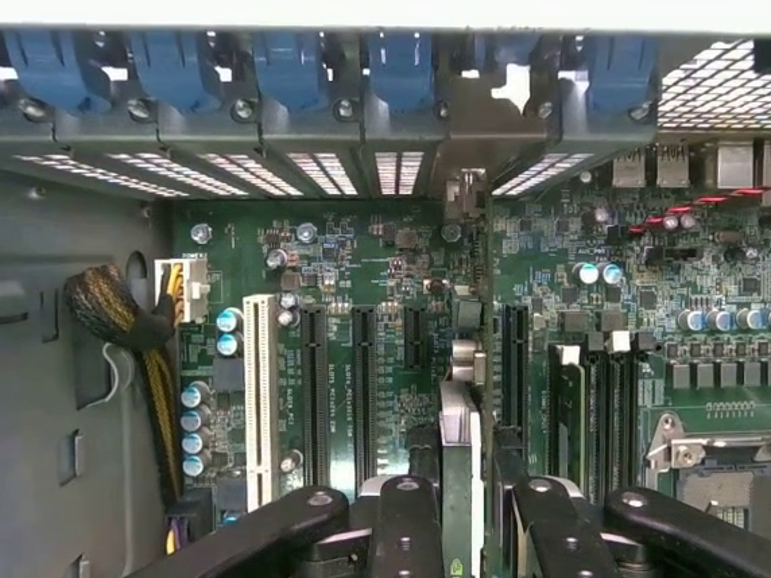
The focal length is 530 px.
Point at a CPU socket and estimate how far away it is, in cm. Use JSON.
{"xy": [728, 458], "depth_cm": 22.5}
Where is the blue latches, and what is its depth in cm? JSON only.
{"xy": [402, 69], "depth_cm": 9.4}
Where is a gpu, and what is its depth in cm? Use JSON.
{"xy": [461, 441], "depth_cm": 13.7}
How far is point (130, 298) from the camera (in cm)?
14.8
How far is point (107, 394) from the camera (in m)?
0.17
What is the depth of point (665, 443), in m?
0.22
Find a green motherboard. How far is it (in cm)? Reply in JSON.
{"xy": [634, 279], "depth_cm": 22.3}
